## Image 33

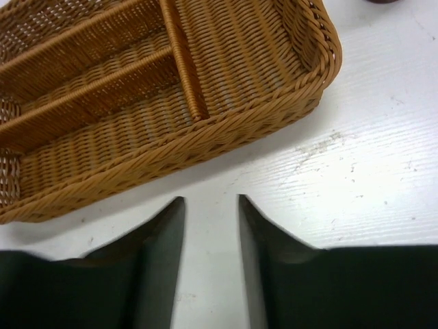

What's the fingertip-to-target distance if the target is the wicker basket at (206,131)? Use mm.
approx 85 mm
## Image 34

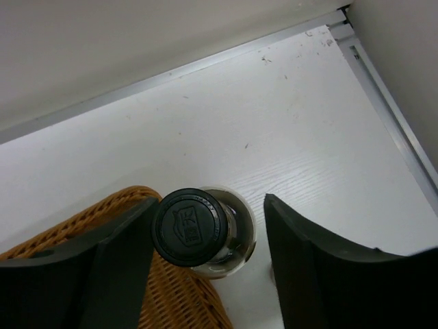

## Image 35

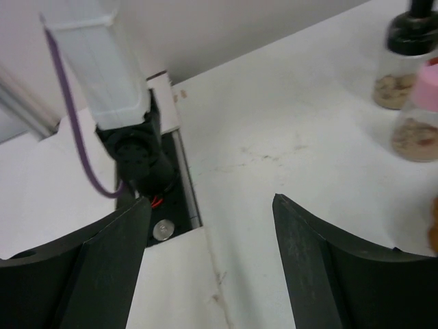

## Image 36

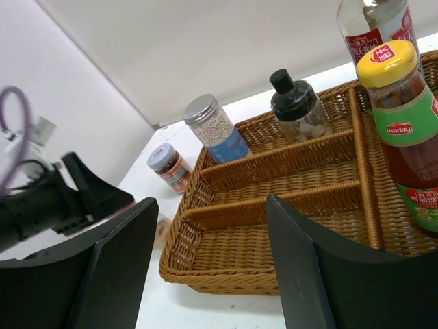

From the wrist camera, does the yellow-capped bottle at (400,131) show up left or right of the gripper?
Right, I think.
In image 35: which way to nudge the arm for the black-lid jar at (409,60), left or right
Right, no doubt.
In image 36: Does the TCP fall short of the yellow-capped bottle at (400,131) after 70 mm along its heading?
No
